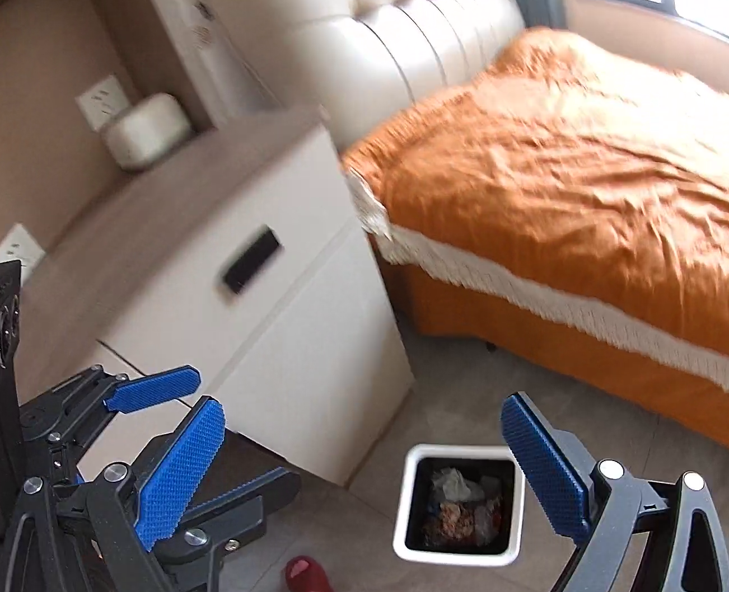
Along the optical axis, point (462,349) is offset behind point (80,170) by 54.9 centimeters.
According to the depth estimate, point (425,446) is 55.9 centimeters from the camera.
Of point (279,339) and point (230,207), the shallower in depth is point (230,207).
